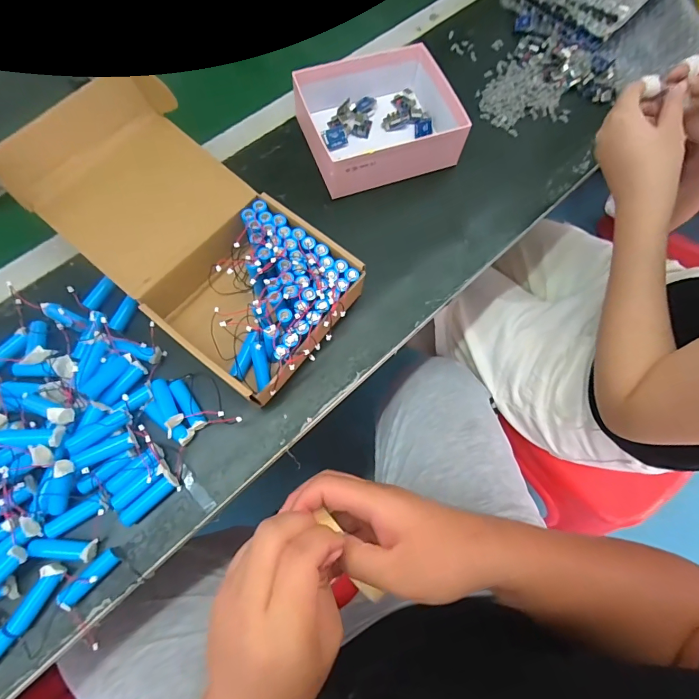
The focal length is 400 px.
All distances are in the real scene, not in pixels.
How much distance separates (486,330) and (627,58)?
417 millimetres

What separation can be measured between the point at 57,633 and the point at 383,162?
0.521m

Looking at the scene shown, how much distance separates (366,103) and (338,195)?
0.150 metres

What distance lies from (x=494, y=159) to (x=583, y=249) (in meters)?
0.275

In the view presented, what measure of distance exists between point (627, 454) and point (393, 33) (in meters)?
0.669

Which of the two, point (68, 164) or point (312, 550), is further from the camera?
point (68, 164)

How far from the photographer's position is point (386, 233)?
534 millimetres

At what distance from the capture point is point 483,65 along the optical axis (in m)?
0.539

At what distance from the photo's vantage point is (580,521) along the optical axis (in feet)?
2.253

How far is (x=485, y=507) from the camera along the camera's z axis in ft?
1.512

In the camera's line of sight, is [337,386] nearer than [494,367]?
Yes

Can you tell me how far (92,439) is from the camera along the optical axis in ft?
1.138

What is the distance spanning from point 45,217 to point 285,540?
1.210 feet

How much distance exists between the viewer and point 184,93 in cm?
60.6

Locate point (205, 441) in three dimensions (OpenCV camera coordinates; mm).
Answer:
(-136, 86, 376)

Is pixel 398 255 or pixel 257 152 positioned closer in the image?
pixel 257 152

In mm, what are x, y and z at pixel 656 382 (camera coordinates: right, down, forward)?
(288, 31, 374)

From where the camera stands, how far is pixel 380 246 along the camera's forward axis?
0.540 m

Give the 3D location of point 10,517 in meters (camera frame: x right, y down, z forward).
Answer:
(-0.276, 0.137, 0.325)

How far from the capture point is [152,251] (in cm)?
38.7

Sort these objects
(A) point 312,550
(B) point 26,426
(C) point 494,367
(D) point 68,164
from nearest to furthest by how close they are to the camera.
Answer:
(A) point 312,550, (B) point 26,426, (D) point 68,164, (C) point 494,367

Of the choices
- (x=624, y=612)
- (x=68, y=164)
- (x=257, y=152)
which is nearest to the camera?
(x=624, y=612)

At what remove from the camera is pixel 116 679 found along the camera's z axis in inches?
16.77
